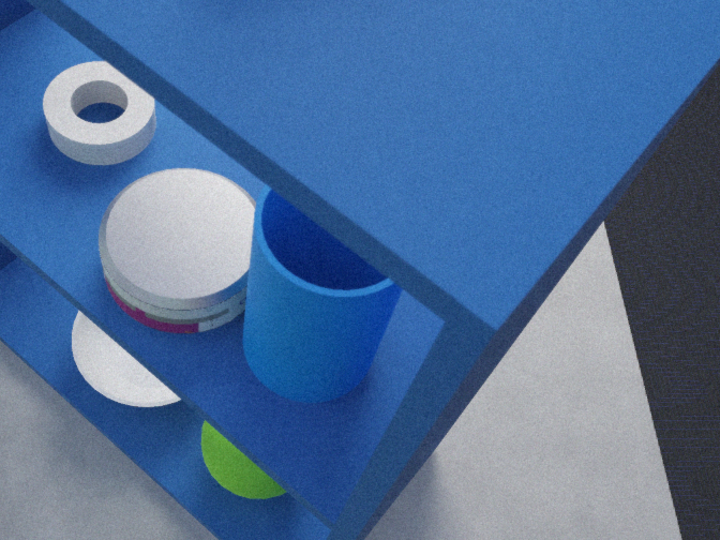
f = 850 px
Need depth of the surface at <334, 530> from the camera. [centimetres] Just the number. 40.3
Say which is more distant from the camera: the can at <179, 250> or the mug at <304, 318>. can
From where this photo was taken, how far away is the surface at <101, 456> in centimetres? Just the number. 63.0
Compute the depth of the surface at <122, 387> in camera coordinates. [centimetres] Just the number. 63.8
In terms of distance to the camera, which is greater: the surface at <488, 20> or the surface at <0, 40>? surface at <0, 40>
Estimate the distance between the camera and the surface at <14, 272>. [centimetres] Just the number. 68.1
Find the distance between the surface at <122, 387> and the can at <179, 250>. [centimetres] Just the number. 25.7
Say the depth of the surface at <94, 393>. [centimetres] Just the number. 64.2
